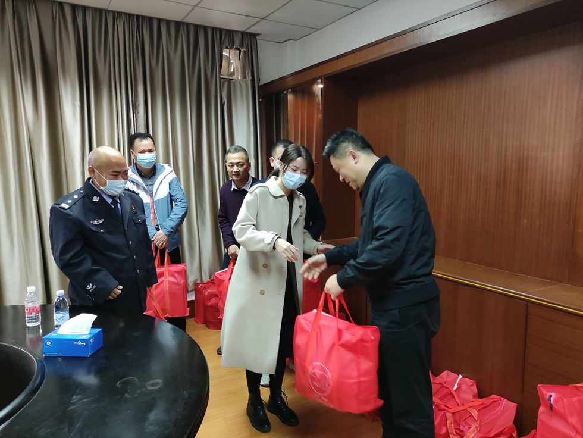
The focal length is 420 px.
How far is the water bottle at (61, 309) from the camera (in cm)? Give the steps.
Edges: (59, 290), (59, 326)
True size ~ 17.5 cm
Size in pixels = 326 - 290 = 36 px
Depth = focal length * true size / size in pixels = 420 * 17.5 / 36 = 204.2 cm
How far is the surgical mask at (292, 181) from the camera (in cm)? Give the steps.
Edges: (281, 179), (306, 179)
True size ~ 13.4 cm
Size in pixels = 306 - 281 = 25 px
Depth = focal length * true size / size in pixels = 420 * 13.4 / 25 = 225.1 cm
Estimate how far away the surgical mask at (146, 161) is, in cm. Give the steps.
Edges: (135, 160), (156, 160)
True size ~ 14.8 cm
Size in pixels = 156 - 135 = 21 px
Depth = focal length * true size / size in pixels = 420 * 14.8 / 21 = 296.0 cm
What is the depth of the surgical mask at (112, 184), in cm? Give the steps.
Edges: (94, 170), (127, 181)
True size ~ 18.7 cm
Size in pixels = sqrt((127 - 94)**2 + (181 - 170)**2) = 35 px
Depth = focal length * true size / size in pixels = 420 * 18.7 / 35 = 224.4 cm
